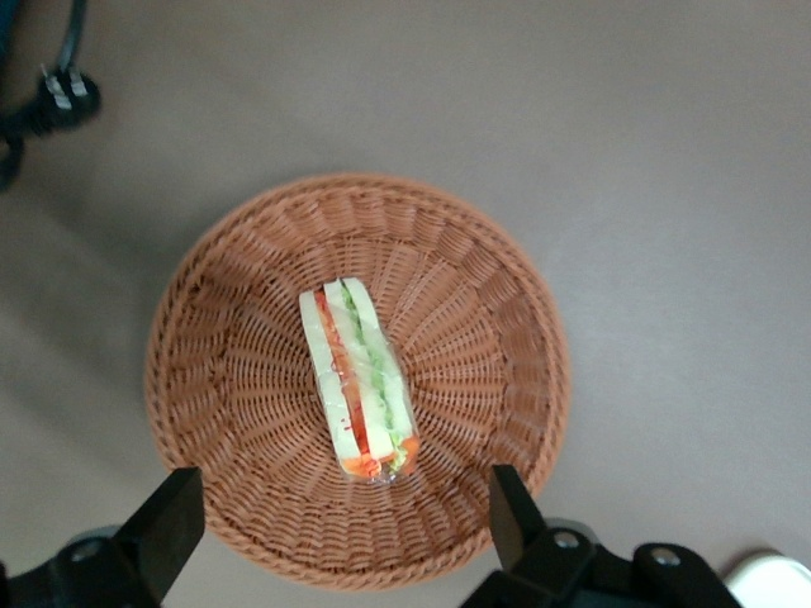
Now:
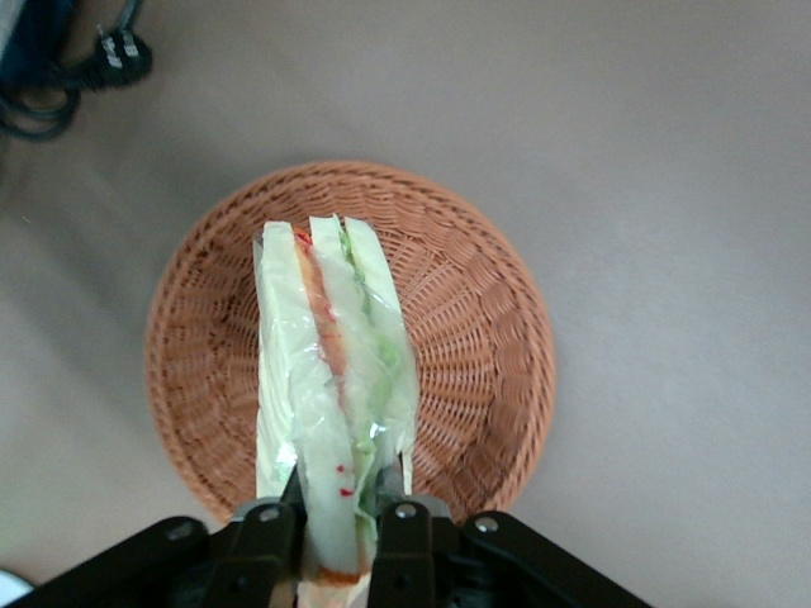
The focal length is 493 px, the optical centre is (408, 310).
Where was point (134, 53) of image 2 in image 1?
[82, 91]
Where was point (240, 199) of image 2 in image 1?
[227, 228]
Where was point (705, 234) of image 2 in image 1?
[675, 198]
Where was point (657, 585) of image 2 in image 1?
[683, 534]
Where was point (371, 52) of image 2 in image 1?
[333, 63]
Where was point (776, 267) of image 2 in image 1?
[742, 219]
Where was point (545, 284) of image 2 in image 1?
[537, 267]
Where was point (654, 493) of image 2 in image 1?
[667, 447]
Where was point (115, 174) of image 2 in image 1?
[77, 221]
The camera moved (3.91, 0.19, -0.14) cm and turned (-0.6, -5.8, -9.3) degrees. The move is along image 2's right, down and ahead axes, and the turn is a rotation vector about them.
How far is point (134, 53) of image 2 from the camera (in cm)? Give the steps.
Match in image 1: (82, 91)
Lens distortion: small
Without the rotation = (82, 91) rotated by (0.6, 5.8, 9.3) degrees = (185, 54)
Disparity in x = 185 − 134 = 51 px
Pixels from centre = 185 − 408 = -223 px
Depth = (focal length × move right − pixels from centre × move ahead) / disparity = (493 × 3.91 − (-223) × (-0.14)) / 51 = (1927.63 − 31.22) / 51 = 1896.41 / 51 = 37.2 cm
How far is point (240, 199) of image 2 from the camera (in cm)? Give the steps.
Match in image 1: (227, 228)
Lens distortion: small
Without the rotation = (227, 228) rotated by (0.6, 5.8, 9.3) degrees = (297, 202)
Disparity in x = 297 − 240 = 57 px
Pixels from centre = 297 − 408 = -111 px
Depth = (focal length × move right − pixels from centre × move ahead) / disparity = (493 × 3.91 − (-111) × (-0.14)) / 57 = (1927.63 − 15.54) / 57 = 1912.09 / 57 = 33.5 cm
